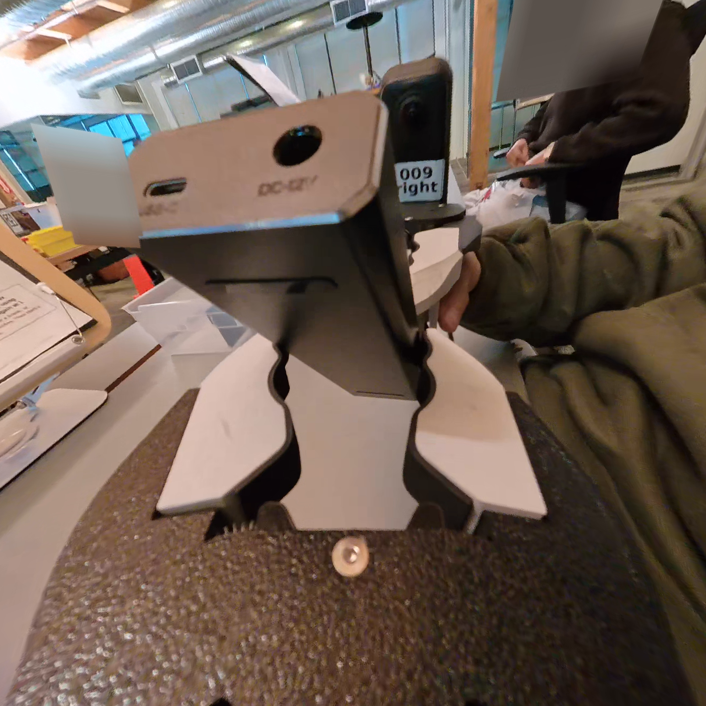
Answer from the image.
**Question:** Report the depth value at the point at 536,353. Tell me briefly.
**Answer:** About 348mm from the camera.

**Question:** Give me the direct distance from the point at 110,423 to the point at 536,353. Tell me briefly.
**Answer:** Roughly 554mm in a straight line.

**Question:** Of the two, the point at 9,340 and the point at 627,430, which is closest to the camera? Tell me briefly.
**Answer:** the point at 627,430

